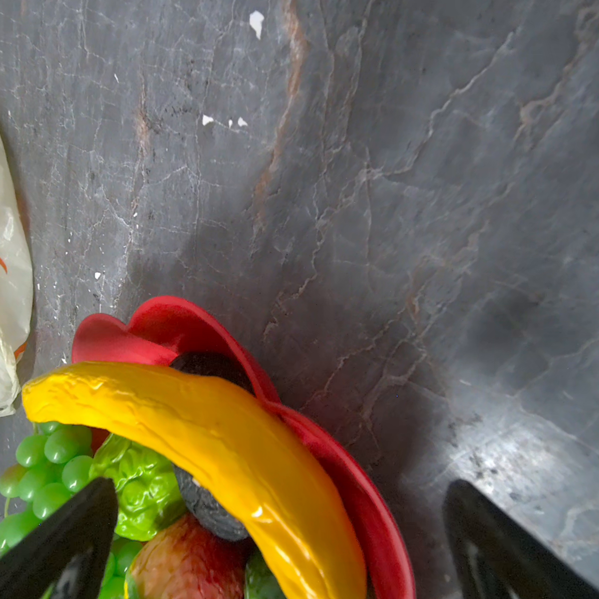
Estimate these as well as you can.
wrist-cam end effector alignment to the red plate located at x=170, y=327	5.3 centimeters left / 0.1 centimeters up.
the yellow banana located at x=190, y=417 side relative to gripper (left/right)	Left.
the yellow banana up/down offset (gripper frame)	0.3 centimeters up.
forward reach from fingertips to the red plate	8.3 centimeters.
